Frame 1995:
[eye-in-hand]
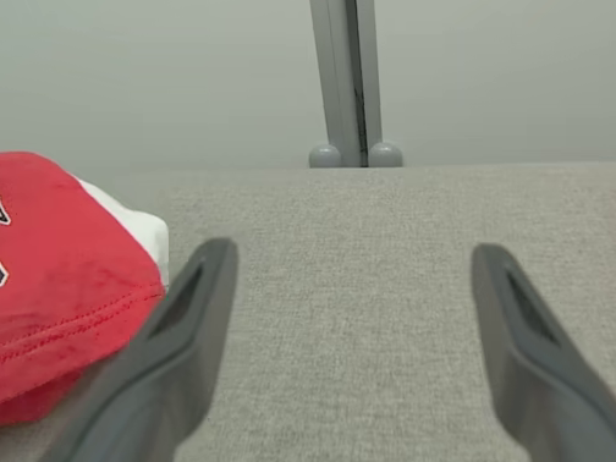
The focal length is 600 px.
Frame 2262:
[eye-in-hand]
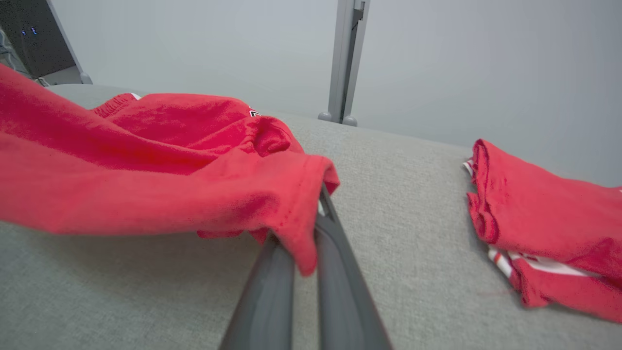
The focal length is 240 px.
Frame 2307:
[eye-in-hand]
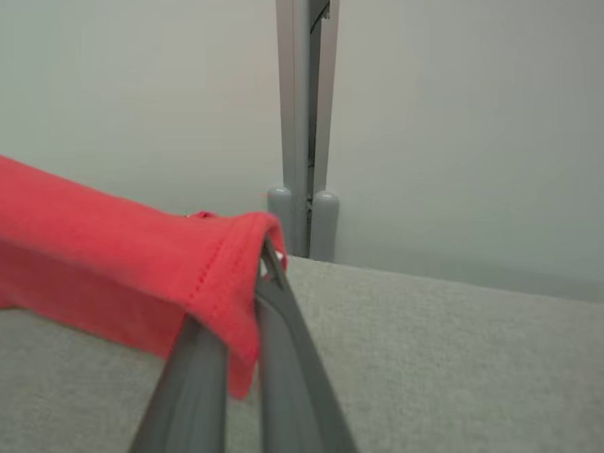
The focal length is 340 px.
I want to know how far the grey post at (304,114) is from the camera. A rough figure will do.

0.45 m.

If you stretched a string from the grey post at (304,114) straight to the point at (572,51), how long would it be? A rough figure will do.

0.28 m.

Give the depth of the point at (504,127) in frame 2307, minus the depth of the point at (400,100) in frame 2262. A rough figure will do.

-0.18 m.

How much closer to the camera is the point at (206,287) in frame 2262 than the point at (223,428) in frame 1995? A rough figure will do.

0.06 m.

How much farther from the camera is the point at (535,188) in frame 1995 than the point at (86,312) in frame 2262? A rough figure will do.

0.21 m.

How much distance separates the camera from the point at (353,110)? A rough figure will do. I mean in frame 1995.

0.69 m.

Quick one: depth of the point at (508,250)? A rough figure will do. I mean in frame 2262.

0.17 m.

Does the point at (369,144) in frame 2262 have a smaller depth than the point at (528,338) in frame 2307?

No.

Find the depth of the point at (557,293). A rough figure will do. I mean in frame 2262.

0.15 m.

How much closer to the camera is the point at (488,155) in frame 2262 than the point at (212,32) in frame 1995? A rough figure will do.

0.41 m.

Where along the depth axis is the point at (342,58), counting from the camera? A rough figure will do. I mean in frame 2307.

0.40 m.

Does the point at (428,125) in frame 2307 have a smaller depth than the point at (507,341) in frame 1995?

No.

